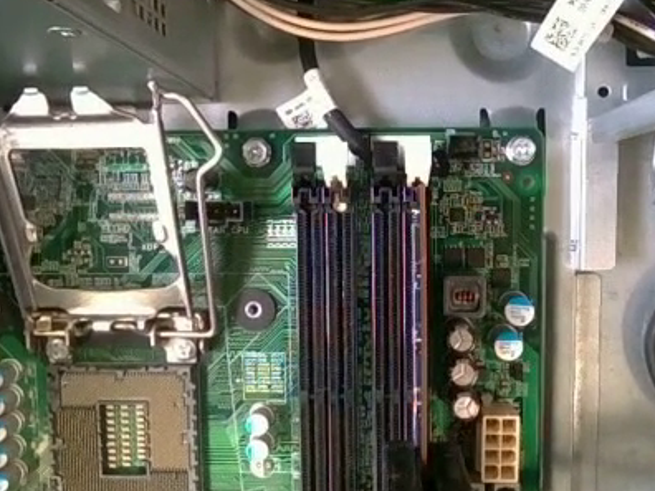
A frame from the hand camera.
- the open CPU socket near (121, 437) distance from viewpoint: 19.0 centimeters
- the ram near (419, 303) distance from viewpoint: 16.6 centimeters
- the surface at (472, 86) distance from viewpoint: 18.6 centimeters
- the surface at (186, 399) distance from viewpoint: 18.6 centimeters
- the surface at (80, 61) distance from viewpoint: 13.9 centimeters
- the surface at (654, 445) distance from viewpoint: 19.2 centimeters
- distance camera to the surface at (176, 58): 15.6 centimeters
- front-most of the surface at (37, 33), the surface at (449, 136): the surface at (37, 33)
